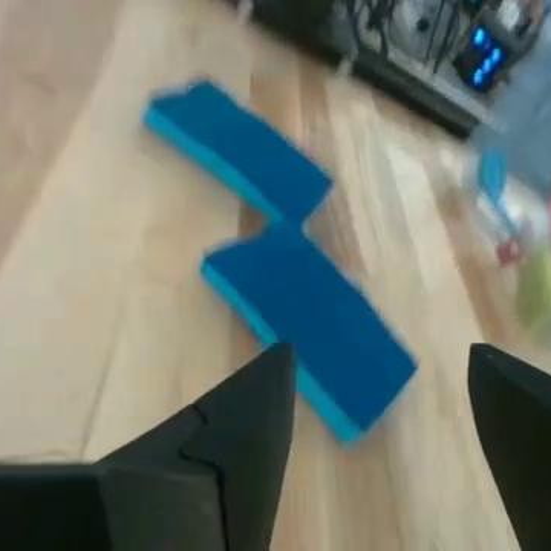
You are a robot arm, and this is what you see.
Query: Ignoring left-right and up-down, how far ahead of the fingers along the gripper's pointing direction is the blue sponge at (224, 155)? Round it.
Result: Looks like 16 centimeters.
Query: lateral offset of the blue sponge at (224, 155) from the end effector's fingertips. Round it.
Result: Should be 7 centimeters left.
